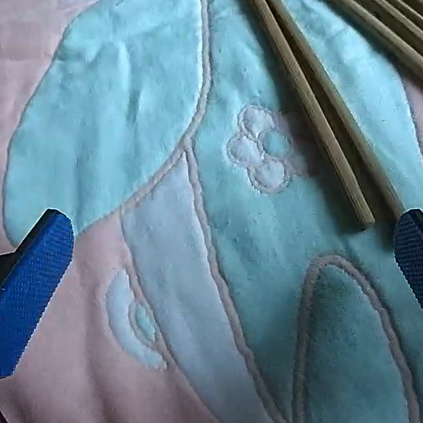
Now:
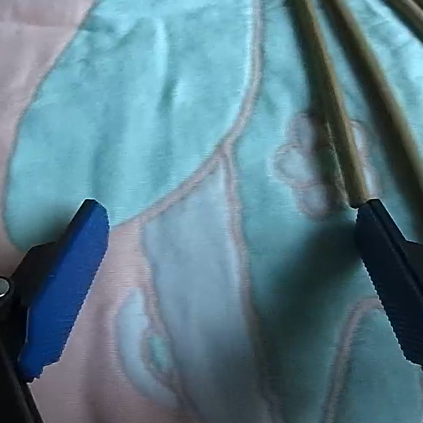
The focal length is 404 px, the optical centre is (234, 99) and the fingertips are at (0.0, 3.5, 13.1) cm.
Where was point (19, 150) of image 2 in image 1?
[12, 167]
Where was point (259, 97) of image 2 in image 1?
[210, 96]
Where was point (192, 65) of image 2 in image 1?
[152, 77]
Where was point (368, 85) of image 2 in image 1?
[306, 73]
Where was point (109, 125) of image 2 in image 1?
[86, 137]
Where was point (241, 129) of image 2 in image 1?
[198, 125]
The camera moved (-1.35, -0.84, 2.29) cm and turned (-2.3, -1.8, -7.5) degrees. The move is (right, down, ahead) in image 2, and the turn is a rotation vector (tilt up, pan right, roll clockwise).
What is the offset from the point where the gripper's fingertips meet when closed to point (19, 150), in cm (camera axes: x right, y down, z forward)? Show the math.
In image 1: (12, 167)
Lens distortion: large, but it has little effect on this depth
Corrected for the turn = (12, 167) rotated by (2.3, 1.8, 7.5) degrees = (23, 121)
Shift in y = 121 − 150 = -29 px
Pixels from centre = 121 − 99 = 22 px
Depth = (focal length × move down − pixels from centre × move ahead) ÷ shift = (404 × (-0.84) − 22 × 2.29) ÷ (-29) = (-339.36 − 50.38) ÷ (-29) = -389.74 ÷ (-29) = 13.4 cm
Right of the camera ≈ -7.9 cm
Down from the camera ≈ 1.9 cm
From the fingertips = (right, down, depth) − fingertips = (-7.9, 1.9, 13.4) − (0.0, 3.5, 13.1) = (-7.9, -1.6, 0.3) cm
Between the fingers? no
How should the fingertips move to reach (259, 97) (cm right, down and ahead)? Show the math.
In image 1: (210, 96)
Lens distortion: small
Corrected for the turn = (210, 96) rotated by (2.3, 1.8, 7.5) degrees = (224, 78)
Shift in x = 224 − 259 = -35 px
Pixels from centre = 224 − 234 = -10 px
Depth = (focal length × move right − pixels from centre × move ahead) ÷ shift = (404 × (-1.35) − (-10) × 2.29) ÷ (-35) = (-545.4 − (-22.9)) ÷ (-35) = -522.5 ÷ (-35) = 14.9 cm
Right of the camera = (x − centre x) × depth ÷ focal length = (259 − 234) × 14.9 ÷ 404 = 0.9 cm
Down from the camera = (y − centre y) × depth ÷ focal length = (97 − 99) × 14.9 ÷ 404 = -0.1 cm
From the fingertips = (right, down, depth) − fingertips = (0.9, -0.1, 14.9) − (0.0, 3.5, 13.1) = (0.9, -3.6, 1.8) cm
Between the fingers? no
